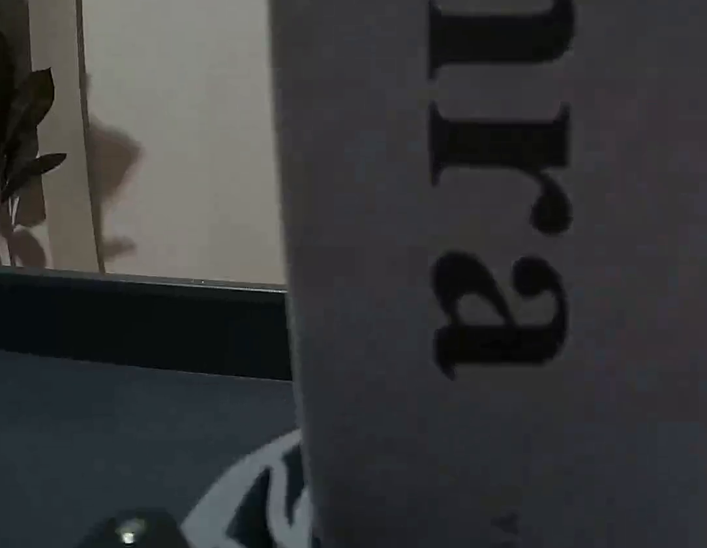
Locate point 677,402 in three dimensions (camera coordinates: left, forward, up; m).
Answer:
(-0.033, 0.062, -0.014)

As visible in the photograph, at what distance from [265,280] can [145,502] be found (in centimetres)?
150.7

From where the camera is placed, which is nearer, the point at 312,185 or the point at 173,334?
the point at 312,185

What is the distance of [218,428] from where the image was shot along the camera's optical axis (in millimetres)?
321

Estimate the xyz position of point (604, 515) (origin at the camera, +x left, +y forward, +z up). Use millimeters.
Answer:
(-27, 68, -28)

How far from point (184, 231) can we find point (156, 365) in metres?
1.47

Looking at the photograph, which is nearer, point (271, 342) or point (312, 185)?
point (312, 185)

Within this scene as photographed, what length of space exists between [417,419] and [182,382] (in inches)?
12.26

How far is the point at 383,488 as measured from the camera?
0.245ft

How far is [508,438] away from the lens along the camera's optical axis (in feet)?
0.22

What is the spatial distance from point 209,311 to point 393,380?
293mm

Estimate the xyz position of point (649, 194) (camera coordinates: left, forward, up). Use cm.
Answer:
(-2.8, 5.7, 0.8)

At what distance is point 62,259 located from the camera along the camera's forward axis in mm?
1725

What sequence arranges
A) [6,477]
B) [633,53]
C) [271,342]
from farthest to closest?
1. [271,342]
2. [6,477]
3. [633,53]

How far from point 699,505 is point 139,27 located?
5.964 ft

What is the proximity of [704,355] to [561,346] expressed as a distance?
0.01 meters

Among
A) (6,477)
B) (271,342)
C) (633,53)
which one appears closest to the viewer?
(633,53)

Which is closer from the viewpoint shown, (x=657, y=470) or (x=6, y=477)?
(x=657, y=470)

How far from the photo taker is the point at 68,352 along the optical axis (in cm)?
39.5

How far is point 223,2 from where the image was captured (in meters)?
1.59

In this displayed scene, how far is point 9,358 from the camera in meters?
0.41

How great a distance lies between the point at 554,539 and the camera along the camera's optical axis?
70mm

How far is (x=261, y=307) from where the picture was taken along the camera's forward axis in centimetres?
34.2
